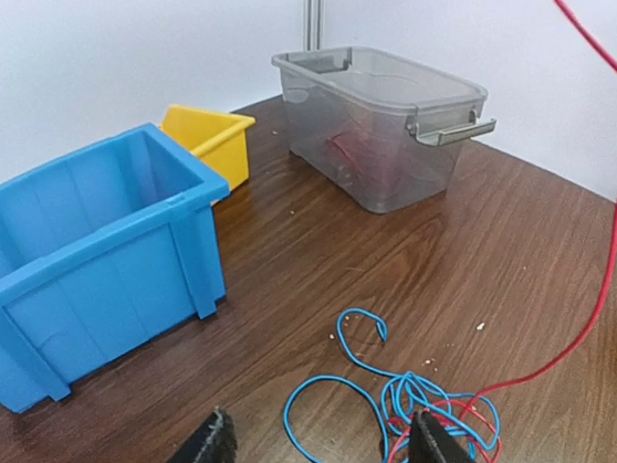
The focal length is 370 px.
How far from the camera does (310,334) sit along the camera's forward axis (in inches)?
10.90

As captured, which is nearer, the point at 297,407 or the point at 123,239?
the point at 123,239

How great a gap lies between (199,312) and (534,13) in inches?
23.85

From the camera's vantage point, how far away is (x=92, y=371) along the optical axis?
23.9 cm

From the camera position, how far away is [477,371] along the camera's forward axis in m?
0.245

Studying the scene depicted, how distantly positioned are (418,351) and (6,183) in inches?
14.44

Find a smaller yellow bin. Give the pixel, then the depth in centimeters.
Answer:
[215,138], 36.6 centimeters

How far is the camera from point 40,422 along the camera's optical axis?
200 mm

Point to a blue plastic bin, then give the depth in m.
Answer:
[87,260], 0.195 m

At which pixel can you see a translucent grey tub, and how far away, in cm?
(386,127), 32.0 cm

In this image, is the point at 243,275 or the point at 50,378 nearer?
the point at 50,378

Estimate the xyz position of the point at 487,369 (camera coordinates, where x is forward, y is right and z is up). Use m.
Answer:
(0.246, 0.135, -0.104)

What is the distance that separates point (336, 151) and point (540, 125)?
1.217ft

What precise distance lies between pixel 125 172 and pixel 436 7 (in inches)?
21.95

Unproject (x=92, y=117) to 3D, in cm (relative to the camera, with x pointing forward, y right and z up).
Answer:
(47.7, -32.4, 17.1)

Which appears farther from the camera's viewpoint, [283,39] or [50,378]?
[283,39]

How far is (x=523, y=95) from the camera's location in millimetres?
508

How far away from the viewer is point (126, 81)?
0.494 meters

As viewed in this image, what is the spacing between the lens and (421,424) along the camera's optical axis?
81 mm

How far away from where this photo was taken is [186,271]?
249mm
